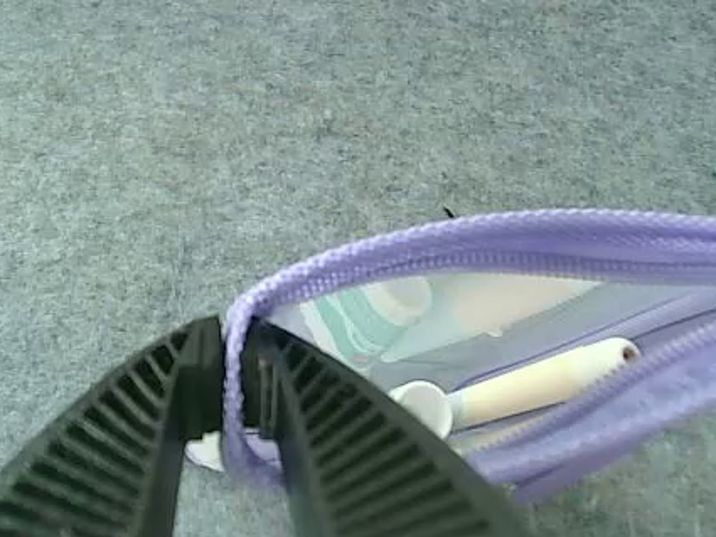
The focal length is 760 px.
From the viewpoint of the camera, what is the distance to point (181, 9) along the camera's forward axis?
0.408 meters

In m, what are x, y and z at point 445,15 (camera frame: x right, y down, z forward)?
(0.050, -0.143, 0.432)

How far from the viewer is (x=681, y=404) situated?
0.157 m

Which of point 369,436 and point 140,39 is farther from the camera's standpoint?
point 140,39

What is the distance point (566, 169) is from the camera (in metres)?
0.393

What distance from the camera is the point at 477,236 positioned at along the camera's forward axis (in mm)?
151

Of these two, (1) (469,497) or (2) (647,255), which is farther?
(2) (647,255)

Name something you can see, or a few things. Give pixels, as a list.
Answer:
- cream-and-white pen (531, 386)

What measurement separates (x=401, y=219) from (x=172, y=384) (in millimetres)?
260

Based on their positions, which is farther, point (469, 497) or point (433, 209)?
point (433, 209)

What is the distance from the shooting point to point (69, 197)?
0.353 meters

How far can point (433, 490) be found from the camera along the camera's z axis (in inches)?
3.68

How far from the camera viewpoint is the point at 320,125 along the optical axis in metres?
0.390

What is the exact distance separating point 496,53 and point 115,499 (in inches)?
14.84

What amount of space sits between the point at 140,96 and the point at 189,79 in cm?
2.8

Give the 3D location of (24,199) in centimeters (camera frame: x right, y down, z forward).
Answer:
(-15.8, -3.2, 34.8)

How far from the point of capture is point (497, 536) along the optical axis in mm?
86

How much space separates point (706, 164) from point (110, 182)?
0.301 metres
